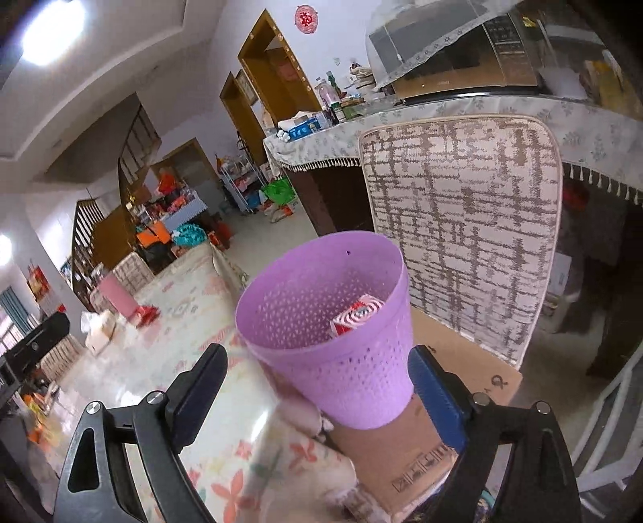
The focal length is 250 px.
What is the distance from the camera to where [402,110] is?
0.612 meters

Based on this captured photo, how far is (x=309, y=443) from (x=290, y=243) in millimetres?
2244

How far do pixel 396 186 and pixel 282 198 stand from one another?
2.855 m

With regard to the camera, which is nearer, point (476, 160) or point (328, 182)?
point (476, 160)

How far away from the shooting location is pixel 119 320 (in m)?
0.628

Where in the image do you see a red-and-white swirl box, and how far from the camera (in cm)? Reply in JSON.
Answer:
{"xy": [357, 314], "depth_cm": 33.1}

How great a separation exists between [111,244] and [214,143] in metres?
2.811

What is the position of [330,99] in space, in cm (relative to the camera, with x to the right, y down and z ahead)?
(6.5, -84.7, 95.1)

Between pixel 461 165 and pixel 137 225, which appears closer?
pixel 461 165

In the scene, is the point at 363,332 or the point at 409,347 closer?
the point at 363,332

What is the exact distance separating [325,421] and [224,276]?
344 millimetres

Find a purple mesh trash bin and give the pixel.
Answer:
(333, 342)

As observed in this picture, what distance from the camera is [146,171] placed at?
12.262 feet

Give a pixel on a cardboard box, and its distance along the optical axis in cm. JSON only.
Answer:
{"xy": [400, 448], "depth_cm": 29.8}

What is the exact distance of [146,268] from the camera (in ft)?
3.277

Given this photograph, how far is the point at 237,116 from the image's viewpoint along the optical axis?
10.530ft

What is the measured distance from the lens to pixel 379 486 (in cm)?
26.0

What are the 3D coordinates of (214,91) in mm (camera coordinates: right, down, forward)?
(-1787, -3255, 3116)

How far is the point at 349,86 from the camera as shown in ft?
4.215

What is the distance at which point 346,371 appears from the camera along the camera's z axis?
0.729ft
